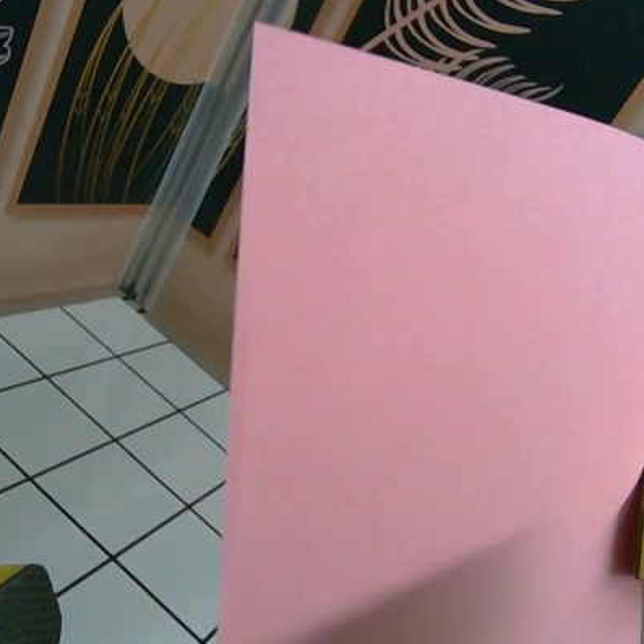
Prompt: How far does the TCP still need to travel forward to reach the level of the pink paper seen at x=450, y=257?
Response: About 0.026 metres

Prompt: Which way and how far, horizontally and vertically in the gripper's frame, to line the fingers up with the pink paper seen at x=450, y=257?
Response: 0.013 metres to the right, 0.043 metres up

